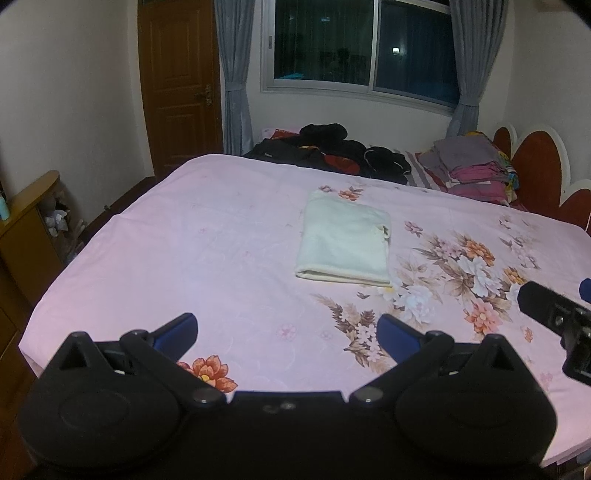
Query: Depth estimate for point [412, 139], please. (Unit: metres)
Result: 2.007m.
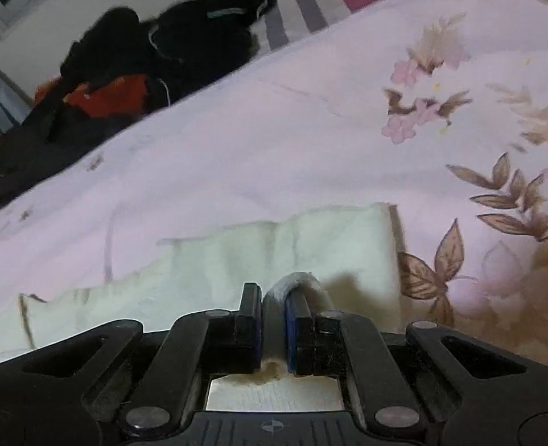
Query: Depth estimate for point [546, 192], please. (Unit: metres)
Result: 0.172m.
